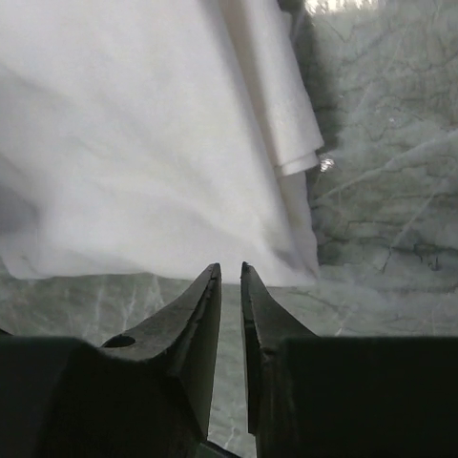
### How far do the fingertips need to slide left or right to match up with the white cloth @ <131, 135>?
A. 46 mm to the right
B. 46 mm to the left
B

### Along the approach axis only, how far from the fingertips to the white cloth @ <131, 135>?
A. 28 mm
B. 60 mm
B

